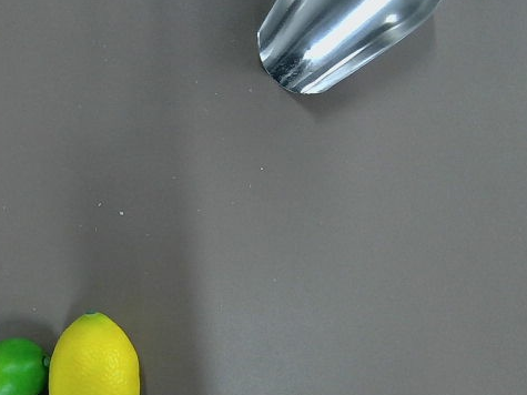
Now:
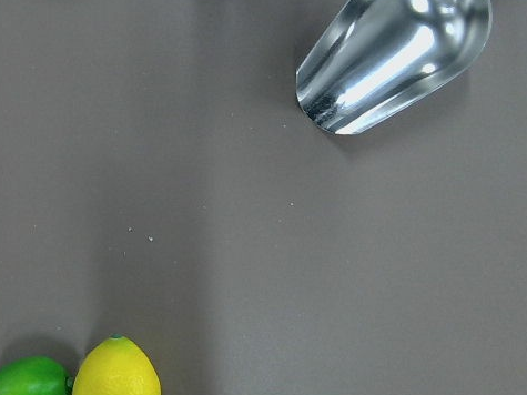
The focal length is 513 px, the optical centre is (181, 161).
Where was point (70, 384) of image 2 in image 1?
[47, 363]
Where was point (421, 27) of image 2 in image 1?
out of view
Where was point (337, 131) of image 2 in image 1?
[303, 91]
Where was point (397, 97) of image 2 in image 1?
[362, 51]
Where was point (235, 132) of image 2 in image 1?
[201, 99]
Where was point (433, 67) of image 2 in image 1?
[396, 17]
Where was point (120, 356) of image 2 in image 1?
[94, 331]
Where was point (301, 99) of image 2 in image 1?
[264, 60]
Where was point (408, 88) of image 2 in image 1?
[373, 41]
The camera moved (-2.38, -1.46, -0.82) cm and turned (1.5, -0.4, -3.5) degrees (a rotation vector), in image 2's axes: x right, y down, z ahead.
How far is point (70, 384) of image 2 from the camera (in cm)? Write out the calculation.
Match in image 1: (47, 363)
Lens distortion: small
Corrected for the turn = (47, 363) rotated by (-1.5, 0.4, 3.5) degrees = (37, 370)
Shift in x = 37 - 70 = -33 px
Pixels from centre = 37 - 181 = -144 px
Depth = (focal length * move right - pixels from centre * move ahead) / shift = (513 * (-2.38) - (-144) * (-0.82)) / (-33) = (-1220.94 - 118.08) / (-33) = -1339.02 / (-33) = 40.6 cm
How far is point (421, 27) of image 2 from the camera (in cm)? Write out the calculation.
Match in image 1: out of view, so can't triangulate
Estimated depth ~ 38.5 cm
